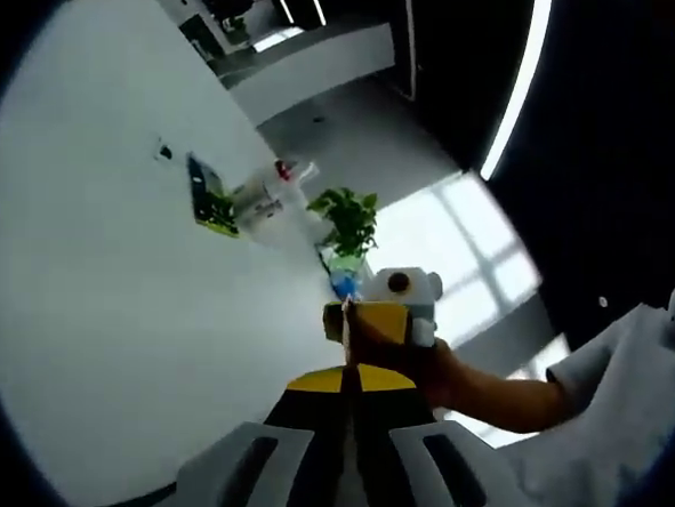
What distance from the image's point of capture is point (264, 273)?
17.85 inches

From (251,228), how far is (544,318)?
10.218 ft

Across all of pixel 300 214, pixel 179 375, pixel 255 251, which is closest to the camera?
pixel 179 375

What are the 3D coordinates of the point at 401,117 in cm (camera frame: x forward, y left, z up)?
(303.9, -91.4, 199.1)

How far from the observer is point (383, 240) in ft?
8.624

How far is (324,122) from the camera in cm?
318.6

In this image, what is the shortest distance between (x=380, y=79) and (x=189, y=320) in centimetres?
441.3

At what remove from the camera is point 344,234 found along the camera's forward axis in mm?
1163

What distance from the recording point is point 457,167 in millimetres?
2706

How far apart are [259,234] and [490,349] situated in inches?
103.01

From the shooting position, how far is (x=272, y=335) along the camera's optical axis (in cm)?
36.1

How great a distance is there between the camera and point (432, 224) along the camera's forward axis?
2580 mm

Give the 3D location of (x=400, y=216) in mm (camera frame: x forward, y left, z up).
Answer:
(2666, -711, 423)

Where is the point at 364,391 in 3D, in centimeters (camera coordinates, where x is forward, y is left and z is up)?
(8.1, -1.0, -5.2)

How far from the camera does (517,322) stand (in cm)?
207.5

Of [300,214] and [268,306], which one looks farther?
[300,214]

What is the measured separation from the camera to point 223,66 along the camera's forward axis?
52.62 inches

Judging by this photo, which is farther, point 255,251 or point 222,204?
point 255,251

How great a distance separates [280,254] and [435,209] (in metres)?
2.439

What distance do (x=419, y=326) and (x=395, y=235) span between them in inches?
99.50

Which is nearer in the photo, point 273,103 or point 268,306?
point 268,306

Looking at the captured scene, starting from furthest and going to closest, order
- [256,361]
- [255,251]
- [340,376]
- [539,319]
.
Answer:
[539,319] > [255,251] > [256,361] > [340,376]

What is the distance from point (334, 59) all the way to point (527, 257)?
3308 mm
